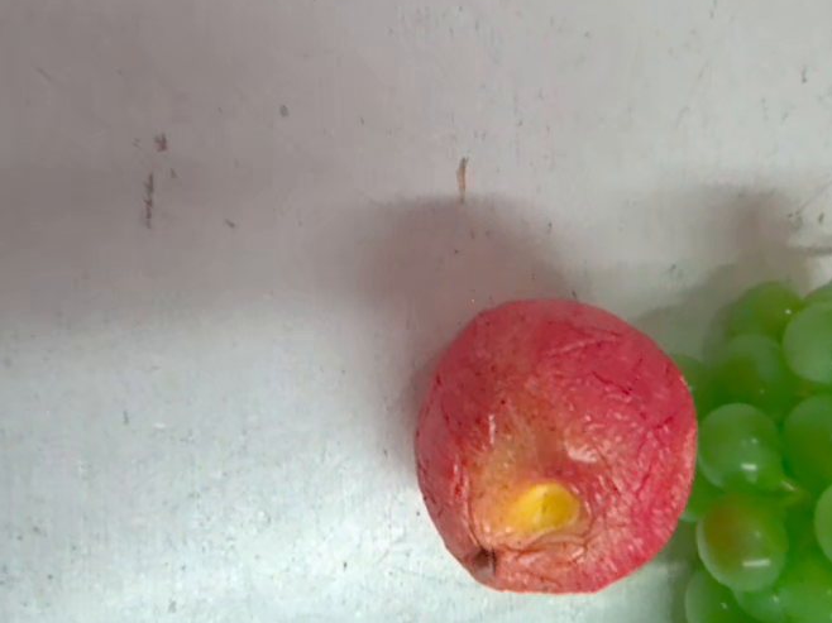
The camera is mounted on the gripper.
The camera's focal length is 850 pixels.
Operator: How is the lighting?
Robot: Uneven, with soft shadows toward the top
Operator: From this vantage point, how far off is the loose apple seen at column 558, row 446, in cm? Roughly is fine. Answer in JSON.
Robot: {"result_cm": 16}
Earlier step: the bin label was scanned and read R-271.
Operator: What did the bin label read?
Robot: R-271
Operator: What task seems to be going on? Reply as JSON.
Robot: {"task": "possibly picking or sorting fruit", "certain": false}
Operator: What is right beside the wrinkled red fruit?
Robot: A bunch of green grapes is right beside it, to its right.
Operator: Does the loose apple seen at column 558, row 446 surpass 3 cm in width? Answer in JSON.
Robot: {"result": true}
